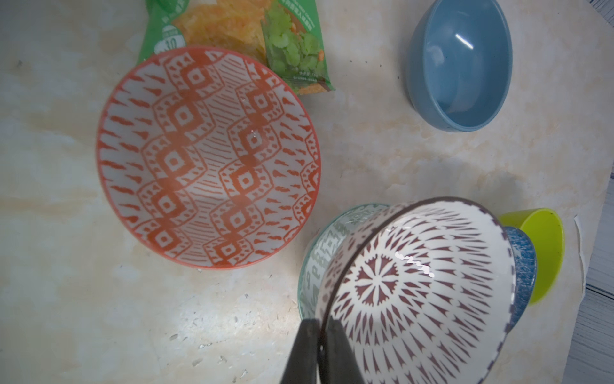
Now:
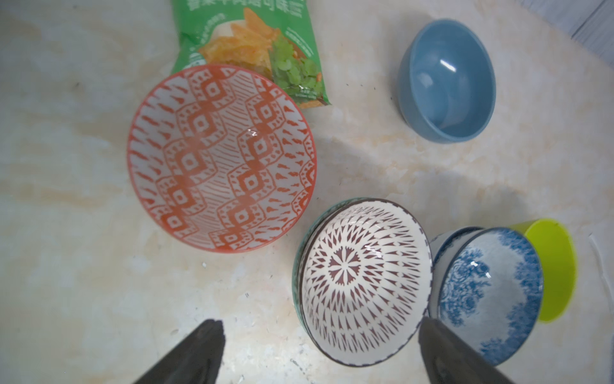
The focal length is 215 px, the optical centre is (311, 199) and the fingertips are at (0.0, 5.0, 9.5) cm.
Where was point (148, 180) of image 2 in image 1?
[128, 193]
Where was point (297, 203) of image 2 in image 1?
[300, 209]
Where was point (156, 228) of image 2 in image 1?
[143, 246]
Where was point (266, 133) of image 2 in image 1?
[261, 124]
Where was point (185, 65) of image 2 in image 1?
[158, 41]
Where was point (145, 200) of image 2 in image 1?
[127, 218]
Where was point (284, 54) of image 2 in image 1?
[279, 27]
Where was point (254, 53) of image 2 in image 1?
[244, 26]
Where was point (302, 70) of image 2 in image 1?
[302, 48]
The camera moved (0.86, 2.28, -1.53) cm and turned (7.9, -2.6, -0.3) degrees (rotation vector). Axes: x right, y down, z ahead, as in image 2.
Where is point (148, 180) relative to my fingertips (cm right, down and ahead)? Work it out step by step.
Same point in image 1: (128, 193)
Lens distortion: small
Without the rotation = (128, 193) rotated by (-7.9, 2.6, 0.3) degrees = (143, 222)
Parallax in y = 222 - 180 = 42 px
Pixels from centre = 222 - 199 = 23 px
Depth = (focal length * move down - pixels from centre * move ahead) / parallax = (215 * 2.28 - 23 * (-1.53)) / 42 = (490.2 - (-35.19)) / 42 = 525.39 / 42 = 12.5 cm
Right of the camera = (x - centre x) * depth / focal length = (148 - 311) * 12.5 / 215 = -9.5 cm
Down from the camera = (y - centre y) * depth / focal length = (180 - 199) * 12.5 / 215 = -1.1 cm
Offset = (right, down, depth) - fingertips = (-9.5, -1.1, 12.5) - (0.0, 5.0, 9.5) = (-9.5, -6.1, 3.0) cm
If I closed now, would that point be between the fingertips? no
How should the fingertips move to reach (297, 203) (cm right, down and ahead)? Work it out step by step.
Same point in image 1: (300, 209)
Lens distortion: small
Without the rotation = (300, 209) rotated by (-7.9, 2.6, 0.3) degrees = (310, 239)
Parallax in y = 239 - 203 = 36 px
Pixels from centre = 239 - 199 = 40 px
Depth = (focal length * move down - pixels from centre * move ahead) / parallax = (215 * 2.28 - 40 * (-1.53)) / 36 = (490.2 - (-61.2)) / 36 = 551.4 / 36 = 15.3 cm
Right of the camera = (x - centre x) * depth / focal length = (297 - 311) * 15.3 / 215 = -1.0 cm
Down from the camera = (y - centre y) * depth / focal length = (203 - 199) * 15.3 / 215 = 0.3 cm
Offset = (right, down, depth) - fingertips = (-1.0, 0.3, 15.3) - (0.0, 5.0, 9.5) = (-1.0, -4.7, 5.8) cm
If I closed now, would that point be between the fingertips? no
